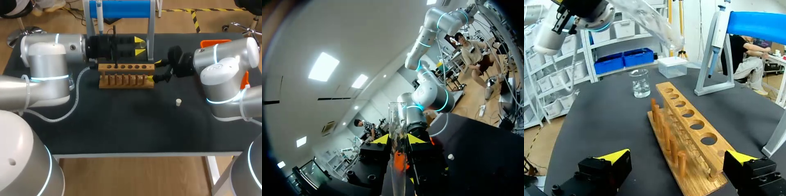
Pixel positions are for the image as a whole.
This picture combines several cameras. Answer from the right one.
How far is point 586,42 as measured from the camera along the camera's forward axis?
1506 millimetres

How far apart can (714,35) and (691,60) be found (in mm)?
2426

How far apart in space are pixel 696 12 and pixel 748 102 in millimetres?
2510

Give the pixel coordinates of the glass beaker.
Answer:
(639, 82)

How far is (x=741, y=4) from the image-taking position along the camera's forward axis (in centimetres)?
212.4

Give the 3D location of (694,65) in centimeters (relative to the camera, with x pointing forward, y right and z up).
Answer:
(60.3, 18.7, 16.2)

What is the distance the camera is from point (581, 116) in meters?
0.40

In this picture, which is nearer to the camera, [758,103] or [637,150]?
[637,150]

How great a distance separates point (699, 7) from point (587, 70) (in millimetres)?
2304

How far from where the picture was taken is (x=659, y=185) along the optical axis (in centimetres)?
17.8

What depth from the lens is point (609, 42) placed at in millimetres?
1577

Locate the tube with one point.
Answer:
[632,7]

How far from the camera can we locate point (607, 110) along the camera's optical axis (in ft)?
1.33

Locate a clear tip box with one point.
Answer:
[674, 66]

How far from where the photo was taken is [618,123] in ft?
1.12

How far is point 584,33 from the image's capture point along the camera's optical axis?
4.722 feet

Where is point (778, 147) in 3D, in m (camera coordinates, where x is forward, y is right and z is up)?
(0.166, 0.249, -0.102)

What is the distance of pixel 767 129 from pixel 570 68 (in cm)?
207.1

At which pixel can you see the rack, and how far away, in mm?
(688, 135), 164 mm

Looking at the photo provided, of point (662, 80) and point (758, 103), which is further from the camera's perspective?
point (662, 80)
